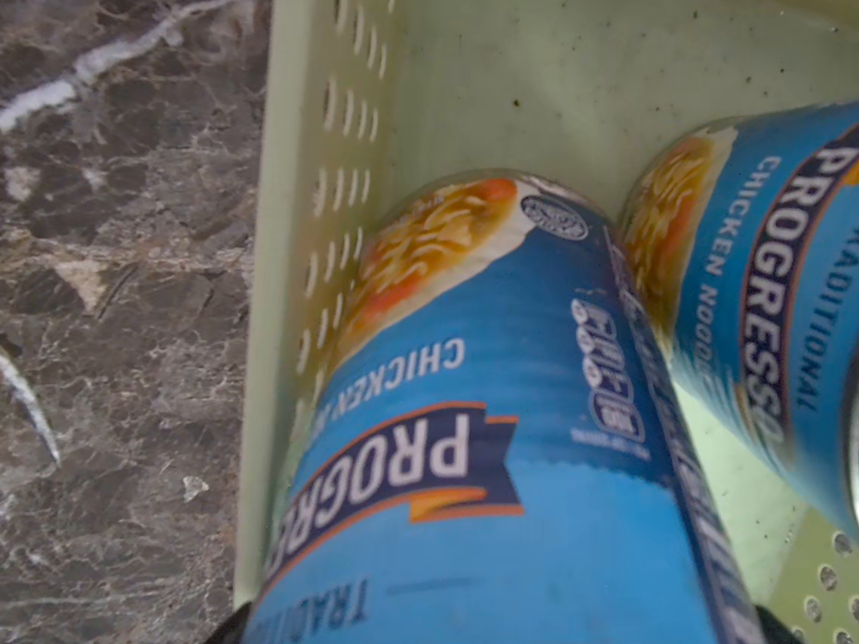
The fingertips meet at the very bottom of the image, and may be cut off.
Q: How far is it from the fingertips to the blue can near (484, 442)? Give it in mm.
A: 44
